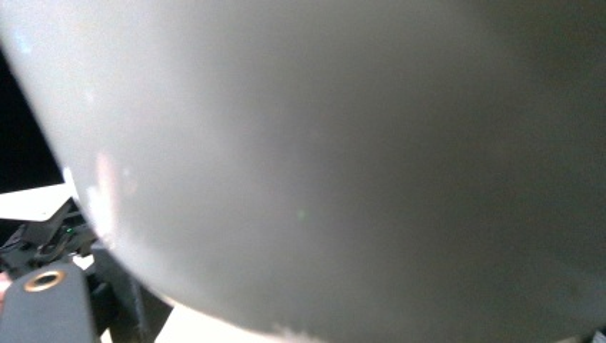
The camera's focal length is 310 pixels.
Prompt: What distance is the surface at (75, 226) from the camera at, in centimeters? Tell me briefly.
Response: The camera is separated from the surface at (75, 226) by 34.9 centimeters.

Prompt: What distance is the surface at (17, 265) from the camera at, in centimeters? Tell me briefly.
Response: The camera is separated from the surface at (17, 265) by 30.6 centimeters.

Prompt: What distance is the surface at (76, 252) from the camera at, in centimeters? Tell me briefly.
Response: The camera is separated from the surface at (76, 252) by 35.2 centimeters.

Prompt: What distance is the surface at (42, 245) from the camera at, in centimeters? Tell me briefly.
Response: The camera is separated from the surface at (42, 245) by 31.9 centimeters.

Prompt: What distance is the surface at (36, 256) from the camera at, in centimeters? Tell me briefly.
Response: The camera is separated from the surface at (36, 256) by 31.4 centimeters.

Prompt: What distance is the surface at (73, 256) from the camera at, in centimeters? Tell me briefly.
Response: The camera is separated from the surface at (73, 256) by 35.1 centimeters.

